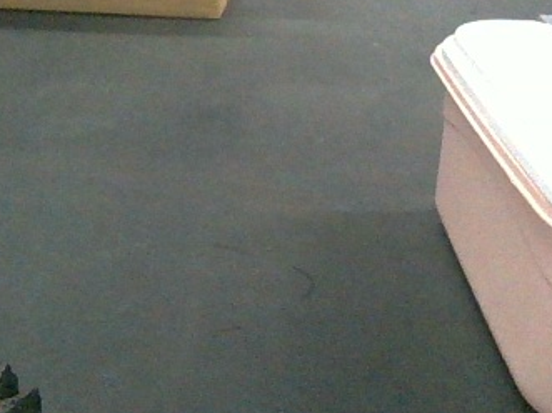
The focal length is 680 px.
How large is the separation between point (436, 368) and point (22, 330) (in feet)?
0.885

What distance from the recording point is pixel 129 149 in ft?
2.310

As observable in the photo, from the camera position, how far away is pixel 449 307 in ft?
1.569

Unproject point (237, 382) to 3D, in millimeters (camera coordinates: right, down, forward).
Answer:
(-24, 107, 404)

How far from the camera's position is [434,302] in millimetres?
482

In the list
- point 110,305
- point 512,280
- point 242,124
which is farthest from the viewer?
point 242,124

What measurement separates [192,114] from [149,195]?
212mm

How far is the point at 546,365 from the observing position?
0.357 m

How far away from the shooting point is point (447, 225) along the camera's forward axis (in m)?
0.545

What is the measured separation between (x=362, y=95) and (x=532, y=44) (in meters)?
0.416

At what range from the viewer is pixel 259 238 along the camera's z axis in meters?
0.554

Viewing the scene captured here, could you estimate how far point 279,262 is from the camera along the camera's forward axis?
524 millimetres

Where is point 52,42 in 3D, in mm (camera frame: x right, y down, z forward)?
(-344, -253, 1037)

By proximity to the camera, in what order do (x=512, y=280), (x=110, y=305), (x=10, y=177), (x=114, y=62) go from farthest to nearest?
1. (x=114, y=62)
2. (x=10, y=177)
3. (x=110, y=305)
4. (x=512, y=280)

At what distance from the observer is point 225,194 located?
0.625m

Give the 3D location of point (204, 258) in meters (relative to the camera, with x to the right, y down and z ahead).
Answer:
(-0.056, 0.041, 0.522)

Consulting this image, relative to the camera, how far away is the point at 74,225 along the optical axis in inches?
22.03

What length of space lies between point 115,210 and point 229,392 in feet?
0.806

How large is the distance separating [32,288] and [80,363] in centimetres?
9.4

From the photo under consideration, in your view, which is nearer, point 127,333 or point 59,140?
point 127,333

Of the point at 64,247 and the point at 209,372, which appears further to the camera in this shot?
the point at 64,247

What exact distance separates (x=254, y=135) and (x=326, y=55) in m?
0.339

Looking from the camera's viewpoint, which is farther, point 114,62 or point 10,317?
point 114,62
